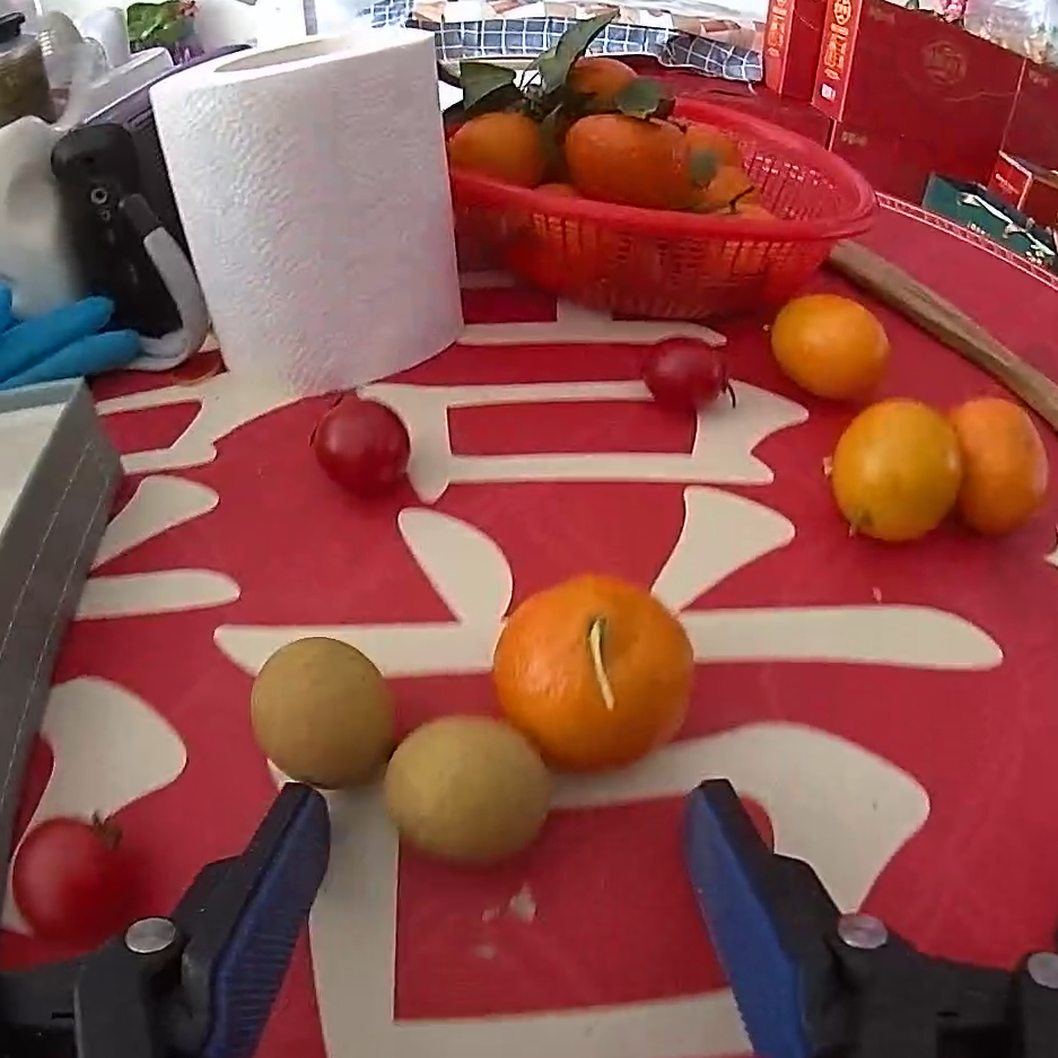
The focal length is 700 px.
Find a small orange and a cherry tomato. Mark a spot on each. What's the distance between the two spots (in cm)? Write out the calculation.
Small orange: at (1000, 443), depth ~ 14.2 cm
Cherry tomato: at (360, 443), depth ~ 15.7 cm
Difference across the image ~ 16.2 cm
Depth difference = 15.7 - 14.2 = 1.5 cm
Straight-line distance = sqrt(difference across the image**2 + depth difference**2) = sqrt(16.2**2 + 1.5**2) = 16.3 cm
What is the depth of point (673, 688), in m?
0.11
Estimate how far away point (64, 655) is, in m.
0.14
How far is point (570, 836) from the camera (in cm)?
12.3
